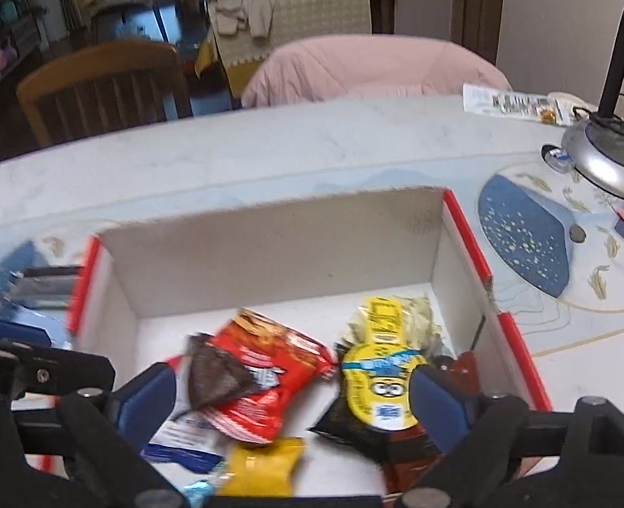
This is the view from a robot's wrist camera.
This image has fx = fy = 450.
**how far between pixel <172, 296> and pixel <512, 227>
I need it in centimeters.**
My estimate is 35.3 centimeters.

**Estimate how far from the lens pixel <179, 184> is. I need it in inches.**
21.5 inches, roughly.

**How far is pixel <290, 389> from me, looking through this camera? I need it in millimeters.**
Its depth is about 305 millimeters.

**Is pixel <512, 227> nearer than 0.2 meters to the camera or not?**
no

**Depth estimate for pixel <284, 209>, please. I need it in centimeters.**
It's roughly 33.8 centimeters from the lens.

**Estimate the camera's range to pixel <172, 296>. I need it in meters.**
About 0.382 meters.

